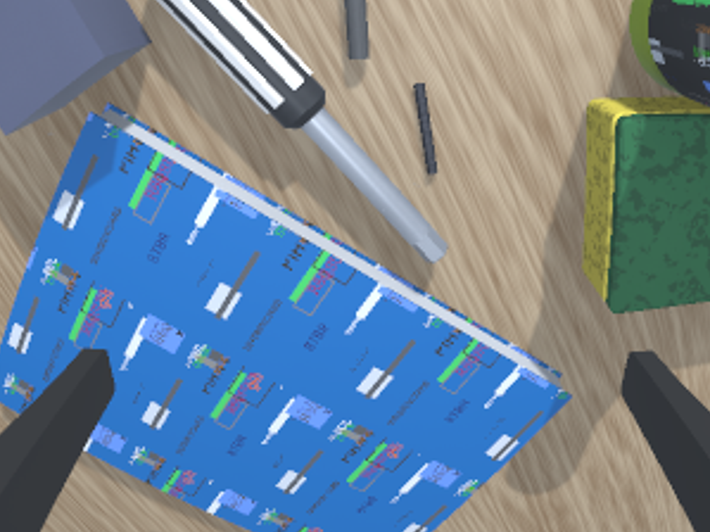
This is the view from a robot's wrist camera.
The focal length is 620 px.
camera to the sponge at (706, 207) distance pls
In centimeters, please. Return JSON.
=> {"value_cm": 17.5}
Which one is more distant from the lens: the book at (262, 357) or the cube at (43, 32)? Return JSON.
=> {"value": "book"}
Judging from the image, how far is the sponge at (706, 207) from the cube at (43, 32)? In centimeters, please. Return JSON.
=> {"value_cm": 20.5}
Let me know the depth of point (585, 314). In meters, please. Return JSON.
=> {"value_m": 0.230}
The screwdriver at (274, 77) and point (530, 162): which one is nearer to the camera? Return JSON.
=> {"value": "screwdriver at (274, 77)"}
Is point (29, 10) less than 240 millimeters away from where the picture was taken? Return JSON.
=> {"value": true}
